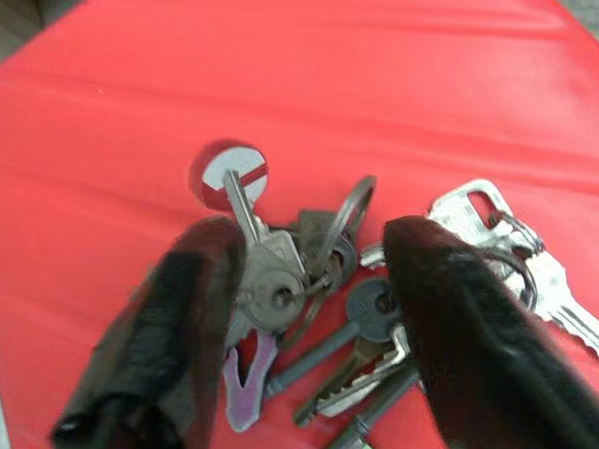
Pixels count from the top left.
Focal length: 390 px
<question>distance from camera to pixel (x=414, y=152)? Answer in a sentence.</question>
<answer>From where the picture was taken, pixel (x=414, y=152) is about 13.5 centimetres away.</answer>
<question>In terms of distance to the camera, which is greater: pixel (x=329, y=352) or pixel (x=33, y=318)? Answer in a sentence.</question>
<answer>From the camera's viewpoint, the farther of pixel (x=329, y=352) and pixel (x=33, y=318) is pixel (x=33, y=318).</answer>
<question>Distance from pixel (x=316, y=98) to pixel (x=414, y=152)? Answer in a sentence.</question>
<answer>As the crow flies, pixel (x=414, y=152) to pixel (x=316, y=98) is 4.4 centimetres.</answer>
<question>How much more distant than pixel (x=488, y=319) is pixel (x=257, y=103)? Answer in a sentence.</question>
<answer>Along the optical axis, pixel (x=257, y=103) is offset behind pixel (x=488, y=319) by 10.1 centimetres.</answer>
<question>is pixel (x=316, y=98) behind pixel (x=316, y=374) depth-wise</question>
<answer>Yes</answer>
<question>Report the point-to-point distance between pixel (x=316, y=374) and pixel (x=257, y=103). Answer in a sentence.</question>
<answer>Pixel (x=316, y=374) and pixel (x=257, y=103) sit about 10.6 centimetres from each other.</answer>
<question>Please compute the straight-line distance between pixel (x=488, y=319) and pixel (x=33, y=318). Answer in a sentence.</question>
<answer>The 3D distance between pixel (x=488, y=319) and pixel (x=33, y=318) comes to 16.9 centimetres.</answer>
